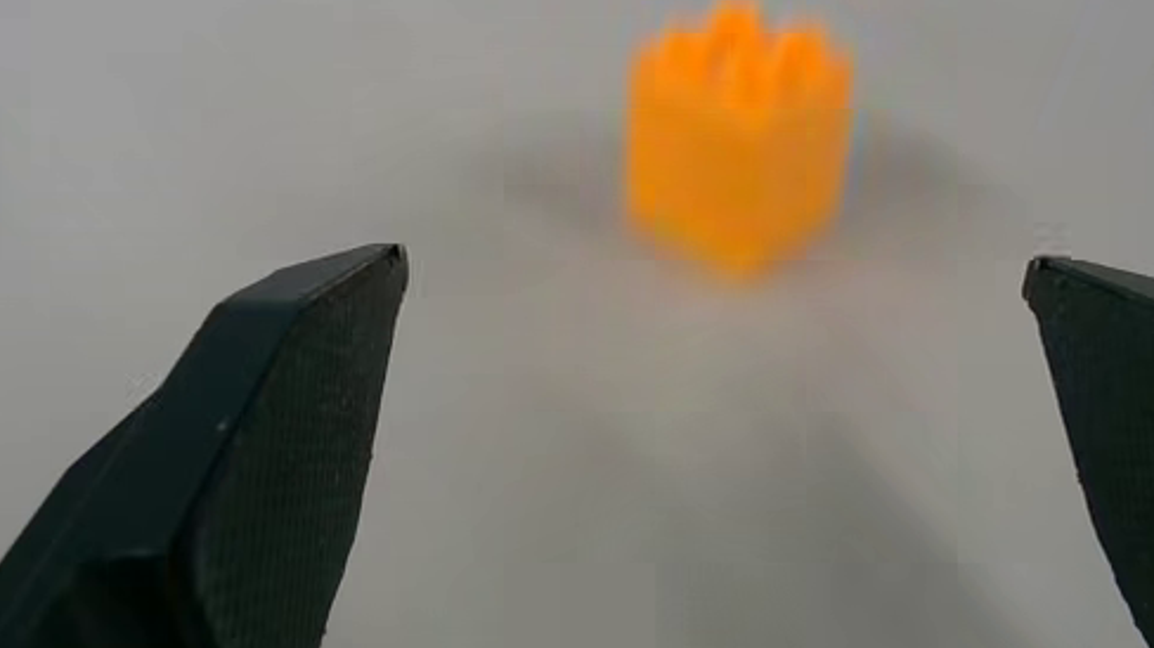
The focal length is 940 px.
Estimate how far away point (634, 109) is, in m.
0.20
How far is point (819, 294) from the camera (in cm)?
19.1
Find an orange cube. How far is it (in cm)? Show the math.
Location: (738, 135)
Opposite edges: (626, 134), (850, 144)
Size in pixels = sqrt((850 - 626)^2 + (144 - 134)^2) = 224 px
Real size: about 4.9 cm
Distance from the camera = focal length * real size / size in pixels = 940 * 4.9 / 224 = 20.6 cm
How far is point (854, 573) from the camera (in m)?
0.14
